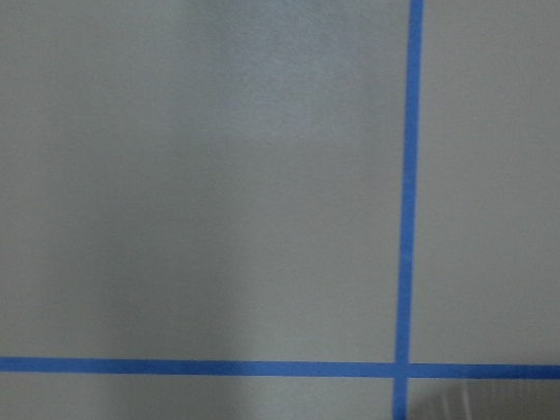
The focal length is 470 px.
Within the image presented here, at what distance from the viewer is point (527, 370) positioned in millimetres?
326

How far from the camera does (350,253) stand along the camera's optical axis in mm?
330

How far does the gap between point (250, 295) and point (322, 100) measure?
0.146 m

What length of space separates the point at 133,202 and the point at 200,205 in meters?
0.047

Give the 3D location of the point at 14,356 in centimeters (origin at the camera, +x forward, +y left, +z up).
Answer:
(32.5, 17.9, -9.9)

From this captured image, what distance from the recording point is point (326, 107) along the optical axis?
337mm

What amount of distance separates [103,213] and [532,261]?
304 millimetres

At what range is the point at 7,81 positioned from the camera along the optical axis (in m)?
0.337

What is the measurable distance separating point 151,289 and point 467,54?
27.9cm

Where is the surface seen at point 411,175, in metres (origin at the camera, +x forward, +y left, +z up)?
(0.334, -0.093, 0.024)

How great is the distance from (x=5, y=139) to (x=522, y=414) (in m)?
0.408

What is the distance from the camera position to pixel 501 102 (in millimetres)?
337

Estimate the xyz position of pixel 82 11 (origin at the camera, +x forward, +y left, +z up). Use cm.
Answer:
(34.0, 13.8, 13.9)

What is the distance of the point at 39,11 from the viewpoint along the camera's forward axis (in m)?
0.340

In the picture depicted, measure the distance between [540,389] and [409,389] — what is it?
0.309 ft

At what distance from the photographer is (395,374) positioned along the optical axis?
0.325 meters

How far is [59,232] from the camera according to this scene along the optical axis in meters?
0.331

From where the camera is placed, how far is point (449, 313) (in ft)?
1.075
